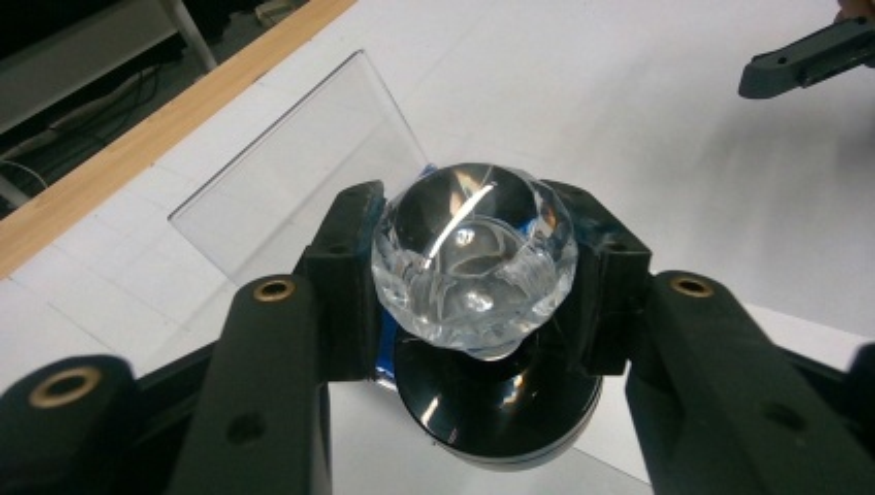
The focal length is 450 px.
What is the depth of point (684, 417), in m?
0.065
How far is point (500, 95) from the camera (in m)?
0.360
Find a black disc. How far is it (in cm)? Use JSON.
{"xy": [502, 409], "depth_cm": 9.6}
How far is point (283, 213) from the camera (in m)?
0.230
